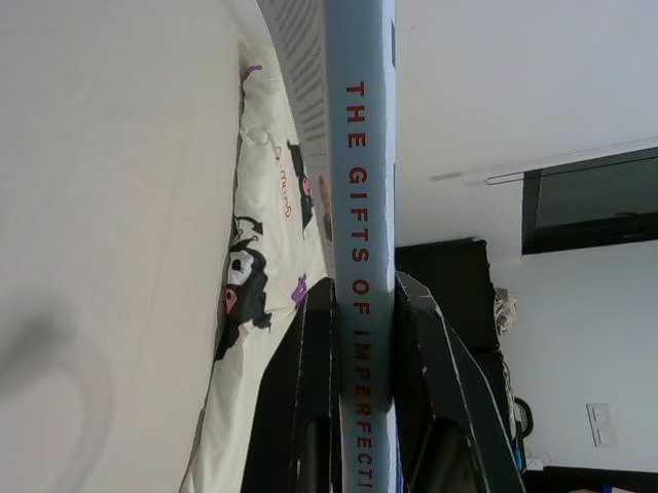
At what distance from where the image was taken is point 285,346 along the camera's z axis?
76mm

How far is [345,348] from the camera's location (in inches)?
3.45

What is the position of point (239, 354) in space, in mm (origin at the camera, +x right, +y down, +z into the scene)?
(-131, 153, 592)

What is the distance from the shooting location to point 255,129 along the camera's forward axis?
770mm

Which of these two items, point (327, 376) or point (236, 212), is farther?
point (236, 212)

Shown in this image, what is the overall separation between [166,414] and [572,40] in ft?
3.331

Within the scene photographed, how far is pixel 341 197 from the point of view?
0.077 metres

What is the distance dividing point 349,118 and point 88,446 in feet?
1.385

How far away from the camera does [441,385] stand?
2.63 inches

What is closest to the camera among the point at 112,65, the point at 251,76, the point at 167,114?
the point at 112,65

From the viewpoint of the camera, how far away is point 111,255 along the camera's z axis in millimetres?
430

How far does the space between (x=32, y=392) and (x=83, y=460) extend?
7.9 cm

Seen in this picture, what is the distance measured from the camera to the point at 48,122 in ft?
1.266

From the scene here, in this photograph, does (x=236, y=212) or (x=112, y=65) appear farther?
(x=236, y=212)

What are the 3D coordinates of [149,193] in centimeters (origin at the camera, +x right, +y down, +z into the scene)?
(-21.5, -6.1, 49.7)

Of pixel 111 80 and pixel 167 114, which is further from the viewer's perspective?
pixel 167 114

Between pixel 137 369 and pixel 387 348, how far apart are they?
1.397ft

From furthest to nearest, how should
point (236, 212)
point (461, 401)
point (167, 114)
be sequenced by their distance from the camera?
point (236, 212)
point (167, 114)
point (461, 401)

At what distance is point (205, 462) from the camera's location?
51.7 cm

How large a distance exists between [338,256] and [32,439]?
37.6 centimetres

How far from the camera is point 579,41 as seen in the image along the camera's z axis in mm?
886

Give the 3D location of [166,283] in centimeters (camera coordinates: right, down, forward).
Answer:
(-19.8, 4.6, 50.2)

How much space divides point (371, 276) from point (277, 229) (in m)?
0.683
